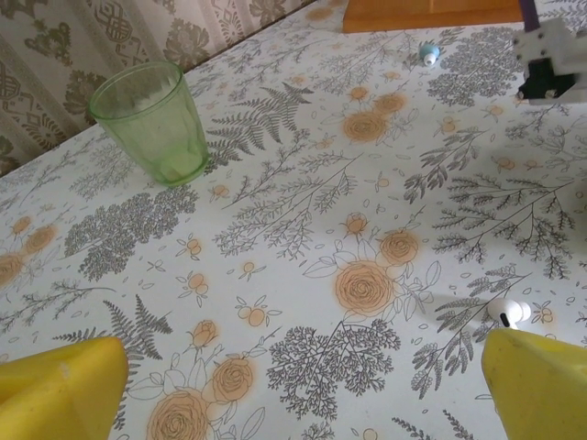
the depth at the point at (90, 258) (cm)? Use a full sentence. Seen from the camera, the point at (90, 258) lies at a depth of 31.7 cm.
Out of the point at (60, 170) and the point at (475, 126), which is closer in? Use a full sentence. For the point at (60, 170) versus the point at (475, 126), closer to the camera is the point at (475, 126).
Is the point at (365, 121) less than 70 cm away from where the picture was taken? Yep
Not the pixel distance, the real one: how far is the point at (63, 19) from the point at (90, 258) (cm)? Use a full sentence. The real-world distance between the point at (63, 19) and the point at (90, 258) is approximately 27.8 cm.
